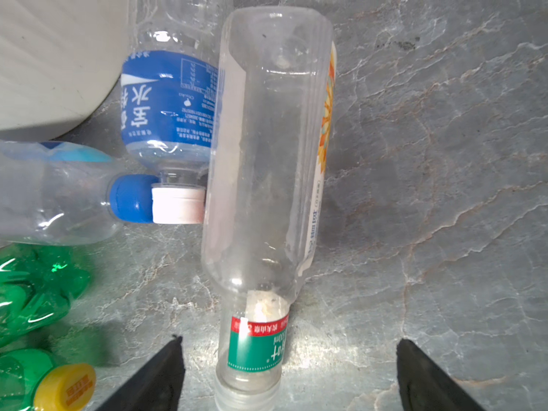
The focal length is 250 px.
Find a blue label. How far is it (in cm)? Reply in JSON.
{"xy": [169, 83], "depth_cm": 13.3}
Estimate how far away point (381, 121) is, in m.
0.171
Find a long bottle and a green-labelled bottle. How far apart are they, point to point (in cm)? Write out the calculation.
Long bottle: pixel (279, 56), depth ≈ 11.6 cm
Green-labelled bottle: pixel (9, 296), depth ≈ 15.9 cm
Offset in the image plane ≈ 21.2 cm
Depth offset = 15.9 − 11.6 = 4.3 cm
Distance = √(offset in the image plane² + depth offset²) = √(21.2² + 4.3²) = 21.6 cm
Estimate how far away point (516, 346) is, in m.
0.154
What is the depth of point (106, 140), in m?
0.210
